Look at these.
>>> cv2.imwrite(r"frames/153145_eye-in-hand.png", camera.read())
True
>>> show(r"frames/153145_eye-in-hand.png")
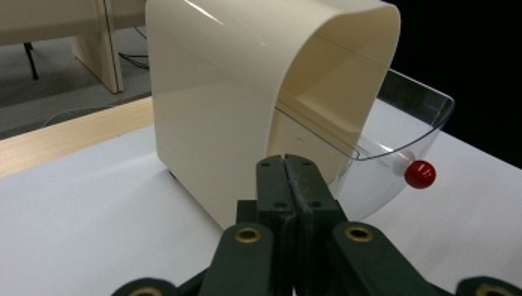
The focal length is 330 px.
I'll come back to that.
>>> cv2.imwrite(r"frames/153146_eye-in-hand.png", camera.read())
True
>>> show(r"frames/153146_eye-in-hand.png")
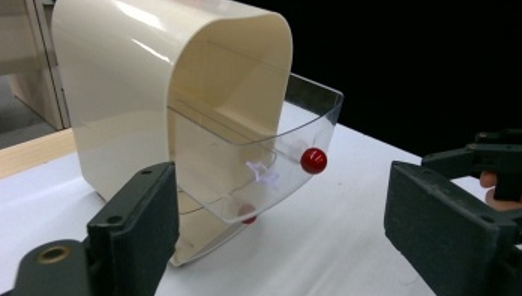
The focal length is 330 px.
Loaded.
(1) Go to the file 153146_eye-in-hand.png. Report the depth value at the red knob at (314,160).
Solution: 20.8 centimetres
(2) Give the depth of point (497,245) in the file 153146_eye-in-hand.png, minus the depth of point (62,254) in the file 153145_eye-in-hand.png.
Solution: -20.8 centimetres
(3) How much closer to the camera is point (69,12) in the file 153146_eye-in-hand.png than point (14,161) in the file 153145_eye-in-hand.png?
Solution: 13.3 centimetres
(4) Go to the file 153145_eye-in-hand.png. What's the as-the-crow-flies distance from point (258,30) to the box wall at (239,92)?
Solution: 3.8 centimetres
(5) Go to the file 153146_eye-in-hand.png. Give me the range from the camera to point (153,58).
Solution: 19.3 centimetres
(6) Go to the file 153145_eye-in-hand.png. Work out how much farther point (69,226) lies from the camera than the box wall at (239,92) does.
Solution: 9.4 centimetres
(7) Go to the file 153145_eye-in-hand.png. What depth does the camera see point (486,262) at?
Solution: 32.7 centimetres
